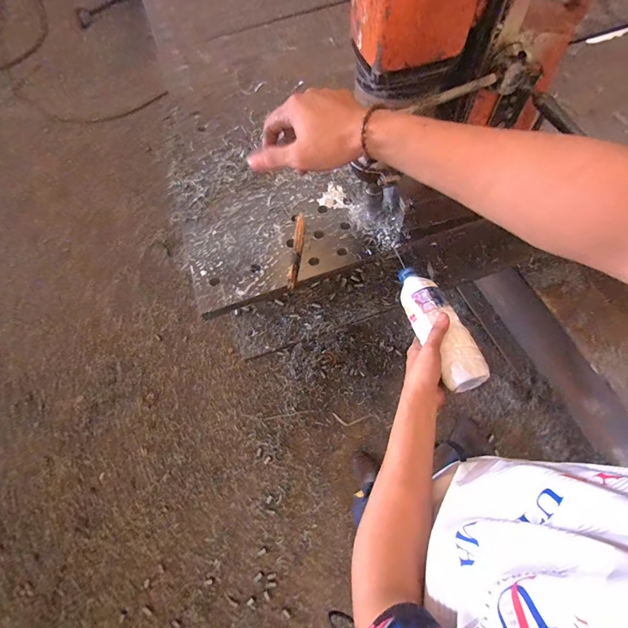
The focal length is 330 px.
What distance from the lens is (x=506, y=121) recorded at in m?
0.57

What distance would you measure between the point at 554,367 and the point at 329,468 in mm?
953

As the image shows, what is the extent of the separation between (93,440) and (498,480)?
4.835 ft

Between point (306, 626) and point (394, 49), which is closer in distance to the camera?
point (394, 49)

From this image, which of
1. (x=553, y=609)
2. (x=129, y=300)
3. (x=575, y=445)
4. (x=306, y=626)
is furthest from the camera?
(x=129, y=300)

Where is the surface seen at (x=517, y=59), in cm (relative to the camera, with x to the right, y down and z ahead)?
(28.2, -35.3, 45.4)

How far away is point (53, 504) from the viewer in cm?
122.0

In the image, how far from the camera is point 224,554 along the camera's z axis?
1148 millimetres

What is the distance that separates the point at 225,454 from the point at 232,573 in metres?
0.38

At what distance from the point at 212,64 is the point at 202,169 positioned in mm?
401

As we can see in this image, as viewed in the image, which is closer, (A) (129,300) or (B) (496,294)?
(B) (496,294)

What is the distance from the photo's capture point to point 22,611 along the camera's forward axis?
3.566 ft

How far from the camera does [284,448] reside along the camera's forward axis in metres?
1.28

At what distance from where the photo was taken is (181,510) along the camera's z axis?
1.21 meters

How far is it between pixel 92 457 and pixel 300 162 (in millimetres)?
1464

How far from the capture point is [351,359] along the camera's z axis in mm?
1389

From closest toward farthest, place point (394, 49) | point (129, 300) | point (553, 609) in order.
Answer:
point (553, 609), point (394, 49), point (129, 300)

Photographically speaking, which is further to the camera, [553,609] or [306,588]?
[306,588]

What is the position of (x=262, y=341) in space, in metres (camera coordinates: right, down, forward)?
(-0.164, 0.087, 1.053)

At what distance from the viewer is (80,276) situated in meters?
1.62

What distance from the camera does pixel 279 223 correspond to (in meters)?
0.81

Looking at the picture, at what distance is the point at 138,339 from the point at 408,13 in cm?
148.9

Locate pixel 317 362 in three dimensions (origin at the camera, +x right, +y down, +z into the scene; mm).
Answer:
(15, 207, 1390)
